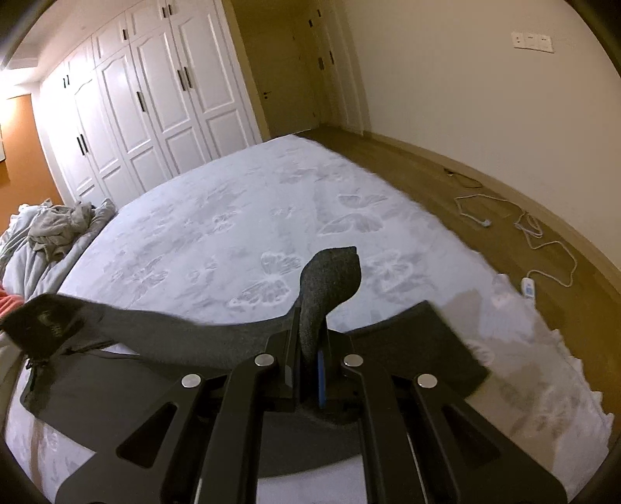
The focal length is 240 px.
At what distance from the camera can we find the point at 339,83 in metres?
2.725

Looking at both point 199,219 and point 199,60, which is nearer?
point 199,219

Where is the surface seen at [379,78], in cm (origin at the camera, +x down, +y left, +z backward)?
(-174.0, -70.5, -185.9)

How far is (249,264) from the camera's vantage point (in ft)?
1.211

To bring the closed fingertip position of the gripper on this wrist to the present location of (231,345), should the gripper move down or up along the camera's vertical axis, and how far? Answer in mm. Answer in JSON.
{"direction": "down", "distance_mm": 65}

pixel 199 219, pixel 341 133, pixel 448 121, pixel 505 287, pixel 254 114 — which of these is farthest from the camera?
pixel 341 133

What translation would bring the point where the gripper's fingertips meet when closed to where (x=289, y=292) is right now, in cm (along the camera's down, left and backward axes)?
(1.6, 2.6, -17.2)

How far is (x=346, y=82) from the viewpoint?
2.552 meters

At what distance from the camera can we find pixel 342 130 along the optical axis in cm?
333.5

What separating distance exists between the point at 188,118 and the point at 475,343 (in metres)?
2.290

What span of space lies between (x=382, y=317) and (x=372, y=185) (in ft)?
1.127

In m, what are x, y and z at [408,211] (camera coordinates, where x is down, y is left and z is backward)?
(-0.070, -0.172, -0.383)

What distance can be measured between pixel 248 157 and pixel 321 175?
2.052 feet

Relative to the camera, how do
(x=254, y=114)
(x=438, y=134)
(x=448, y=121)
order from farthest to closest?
1. (x=254, y=114)
2. (x=438, y=134)
3. (x=448, y=121)

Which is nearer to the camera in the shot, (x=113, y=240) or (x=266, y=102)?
(x=113, y=240)

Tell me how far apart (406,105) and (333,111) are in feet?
6.514

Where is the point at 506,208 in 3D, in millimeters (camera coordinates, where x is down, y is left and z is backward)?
(-243, -1102, -980)

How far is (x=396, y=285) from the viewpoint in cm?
26.6

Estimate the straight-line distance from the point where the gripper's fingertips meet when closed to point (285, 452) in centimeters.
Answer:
13.2

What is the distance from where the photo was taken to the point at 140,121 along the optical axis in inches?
59.85

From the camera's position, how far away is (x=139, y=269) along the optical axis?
469 mm

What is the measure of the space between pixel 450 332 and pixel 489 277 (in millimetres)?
105

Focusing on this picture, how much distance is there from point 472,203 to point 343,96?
8.438ft

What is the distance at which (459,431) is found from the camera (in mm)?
46

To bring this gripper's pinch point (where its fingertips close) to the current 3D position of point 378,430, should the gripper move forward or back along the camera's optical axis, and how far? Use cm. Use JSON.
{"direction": "back", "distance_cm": 8.1}

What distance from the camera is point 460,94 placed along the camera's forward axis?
3.563ft

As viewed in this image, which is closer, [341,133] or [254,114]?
[254,114]
